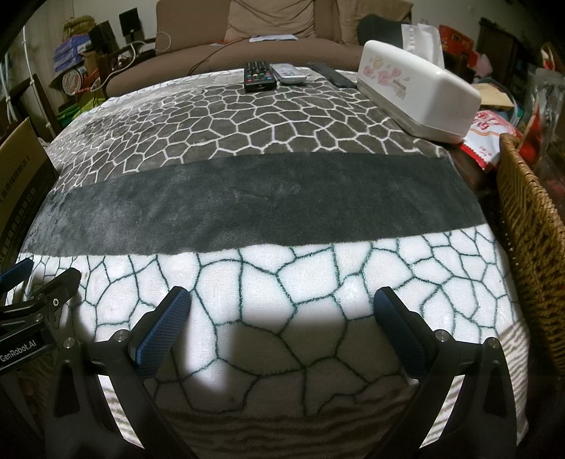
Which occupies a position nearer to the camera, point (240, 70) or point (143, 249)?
point (143, 249)

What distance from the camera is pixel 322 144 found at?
184 mm

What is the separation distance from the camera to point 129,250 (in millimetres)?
121

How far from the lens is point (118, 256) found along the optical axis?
118 millimetres

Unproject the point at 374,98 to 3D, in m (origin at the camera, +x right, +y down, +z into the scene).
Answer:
(0.128, -0.179, 0.242)

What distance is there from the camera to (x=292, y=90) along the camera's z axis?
27.1 centimetres

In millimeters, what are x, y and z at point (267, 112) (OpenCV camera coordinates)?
(-15, -133, 225)

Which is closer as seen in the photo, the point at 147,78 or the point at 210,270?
the point at 210,270

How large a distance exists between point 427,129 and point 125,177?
31.9 cm

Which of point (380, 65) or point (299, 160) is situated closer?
point (299, 160)

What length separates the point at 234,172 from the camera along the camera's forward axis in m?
0.162

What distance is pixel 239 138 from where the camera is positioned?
7.54 inches

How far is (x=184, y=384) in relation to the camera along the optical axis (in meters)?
0.078

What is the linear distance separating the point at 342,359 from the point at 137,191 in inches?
7.42

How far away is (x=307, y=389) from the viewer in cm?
7.9

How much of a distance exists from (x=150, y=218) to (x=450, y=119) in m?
0.312

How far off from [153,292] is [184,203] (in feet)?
0.218

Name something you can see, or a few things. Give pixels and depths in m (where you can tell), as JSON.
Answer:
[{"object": "silver remote", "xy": [287, 73], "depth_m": 0.282}, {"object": "white tissue box", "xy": [420, 95], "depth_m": 0.163}, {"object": "wicker basket", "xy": [529, 254]}, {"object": "red-and-white packet", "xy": [487, 138]}, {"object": "black remote", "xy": [259, 76], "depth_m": 0.272}]
